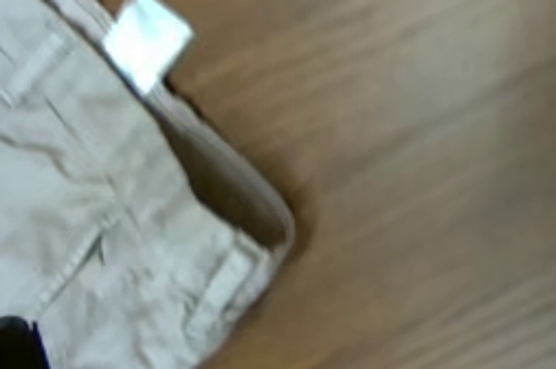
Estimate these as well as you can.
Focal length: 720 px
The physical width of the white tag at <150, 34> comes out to 0.037 m.
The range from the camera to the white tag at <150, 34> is 0.373 m.
